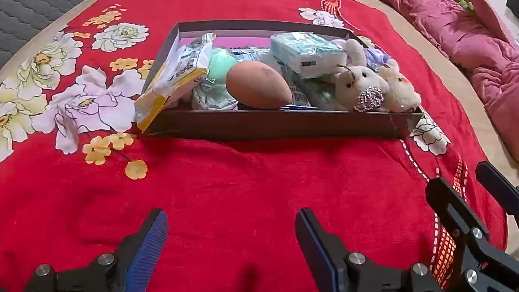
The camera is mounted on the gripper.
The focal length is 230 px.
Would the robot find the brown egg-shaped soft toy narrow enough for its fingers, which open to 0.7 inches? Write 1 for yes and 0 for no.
0
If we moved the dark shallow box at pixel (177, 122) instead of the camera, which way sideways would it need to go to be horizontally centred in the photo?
Right
